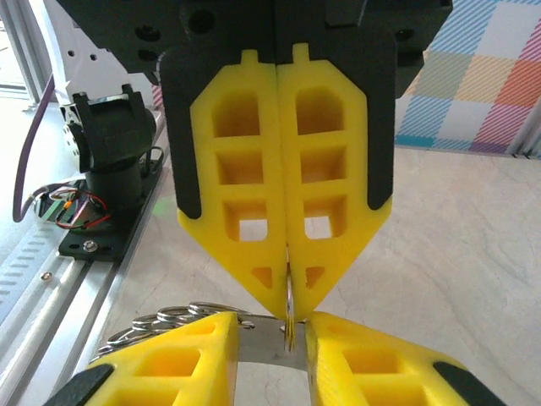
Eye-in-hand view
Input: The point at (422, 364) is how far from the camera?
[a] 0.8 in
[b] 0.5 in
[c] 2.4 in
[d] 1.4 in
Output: c
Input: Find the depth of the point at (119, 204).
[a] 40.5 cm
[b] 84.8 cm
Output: a
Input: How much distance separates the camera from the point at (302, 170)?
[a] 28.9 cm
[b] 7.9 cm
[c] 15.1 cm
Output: b
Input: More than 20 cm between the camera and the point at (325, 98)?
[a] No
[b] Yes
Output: a
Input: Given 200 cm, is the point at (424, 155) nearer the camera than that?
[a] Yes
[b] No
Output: a
